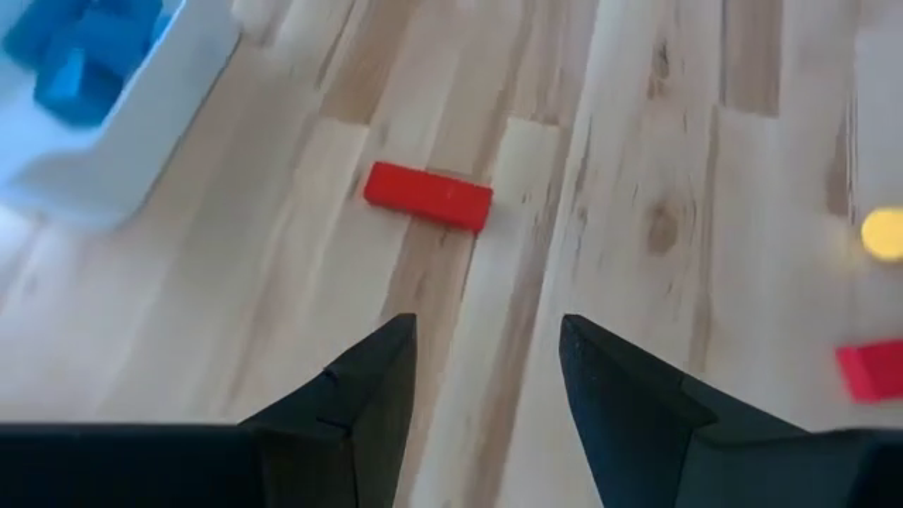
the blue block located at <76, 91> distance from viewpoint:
282 mm
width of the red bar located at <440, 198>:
27 mm
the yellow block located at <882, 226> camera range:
265 mm
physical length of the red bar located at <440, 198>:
75 mm
